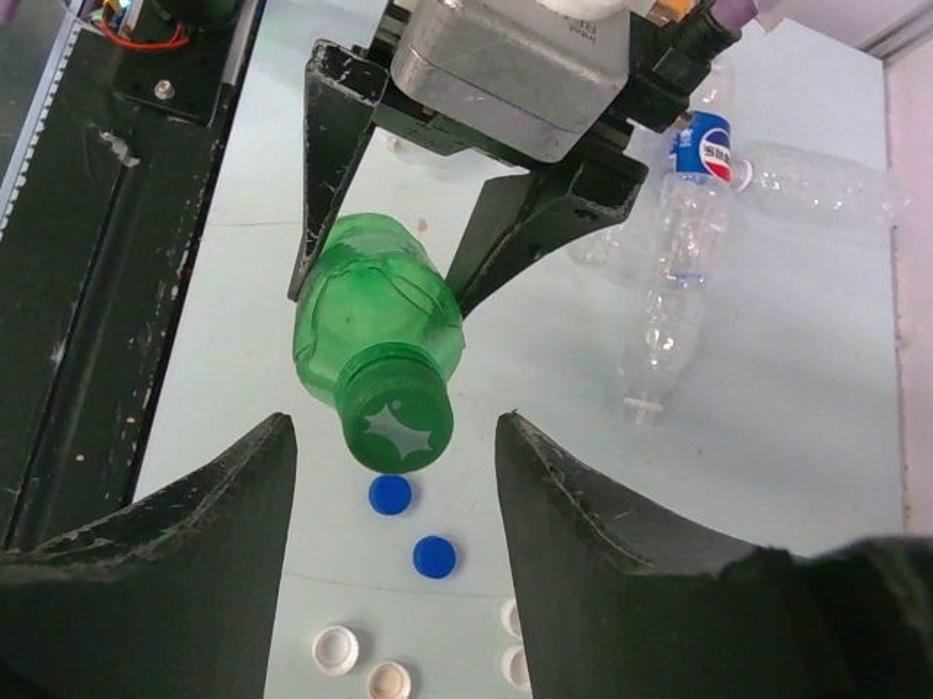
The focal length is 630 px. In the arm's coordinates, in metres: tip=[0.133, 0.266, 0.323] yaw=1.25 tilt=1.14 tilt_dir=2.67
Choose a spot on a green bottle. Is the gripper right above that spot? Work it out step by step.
Green bottle: pixel (379, 321)
Where the gripper would land: (379, 430)
Gap right in the picture ≈ 0.009 m
Gap up in the picture ≈ 0.038 m
Picture right, in the arm's axes = (cos(yaw), sin(yaw)) = (cos(1.25), sin(1.25)) = (0.315, 0.949)
Picture up, in the arm's axes = (-sin(yaw), cos(yaw)) = (-0.949, 0.315)
Move = gap right * picture right + gap up * picture up = 0.009 * (0.315, 0.949) + 0.038 * (-0.949, 0.315) = (-0.033, 0.021) m
Goal = tip + move = (0.133, 0.266) + (-0.033, 0.021) = (0.100, 0.287) m
Distance to move = sqrt((-0.033)^2 + 0.021^2) = 0.039 m
Lined up (within 0.02 m)? 0.039 >= 0.02, so no
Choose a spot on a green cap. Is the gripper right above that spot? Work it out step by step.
Green cap: pixel (397, 415)
Where the gripper would land: (379, 430)
Gap right in the picture ≈ 0.004 m
Gap up in the picture ≈ 0.003 m
Picture right, in the arm's axes = (cos(yaw), sin(yaw)) = (cos(1.25), sin(1.25)) = (0.315, 0.949)
Picture up, in the arm's axes = (-sin(yaw), cos(yaw)) = (-0.949, 0.315)
Move = gap right * picture right + gap up * picture up = 0.004 * (0.315, 0.949) + 0.003 * (-0.949, 0.315) = (-0.002, 0.005) m
Goal = tip + move = (0.133, 0.266) + (-0.002, 0.005) = (0.131, 0.271) m
Distance to move = sqrt((-0.002)^2 + 0.005^2) = 0.005 m
Lined up (within 0.02 m)? 0.005 < 0.02, so yes
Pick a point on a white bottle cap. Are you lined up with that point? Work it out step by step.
White bottle cap: pixel (337, 647)
Where the gripper would land: (379, 430)
Gap right in the picture ≈ 0.056 m, ignoring height (the point only appears left of the landing spot because of the viewpoint)
Gap up in the picture ≈ -0.117 m
Picture right, in the arm's axes = (cos(yaw), sin(yaw)) = (cos(1.25), sin(1.25)) = (0.315, 0.949)
Picture up, in the arm's axes = (-sin(yaw), cos(yaw)) = (-0.949, 0.315)
Move = gap right * picture right + gap up * picture up = 0.056 * (0.315, 0.949) + (-0.117) * (-0.949, 0.315) = (0.129, 0.016) m
Goal = tip + move = (0.133, 0.266) + (0.129, 0.016) = (0.262, 0.282) m
Distance to move = sqrt(0.129^2 + 0.016^2) = 0.130 m
Lined up (within 0.02 m)? 0.130 >= 0.02, so no
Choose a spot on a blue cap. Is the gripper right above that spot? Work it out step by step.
Blue cap: pixel (435, 557)
Where the gripper would land: (379, 430)
Gap right in the picture ≈ 0.126 m
Gap up in the picture ≈ -0.058 m
Picture right, in the arm's axes = (cos(yaw), sin(yaw)) = (cos(1.25), sin(1.25)) = (0.315, 0.949)
Picture up, in the arm's axes = (-sin(yaw), cos(yaw)) = (-0.949, 0.315)
Move = gap right * picture right + gap up * picture up = 0.126 * (0.315, 0.949) + (-0.058) * (-0.949, 0.315) = (0.095, 0.101) m
Goal = tip + move = (0.133, 0.266) + (0.095, 0.101) = (0.228, 0.367) m
Distance to move = sqrt(0.095^2 + 0.101^2) = 0.139 m
Lined up (within 0.02 m)? 0.139 >= 0.02, so no
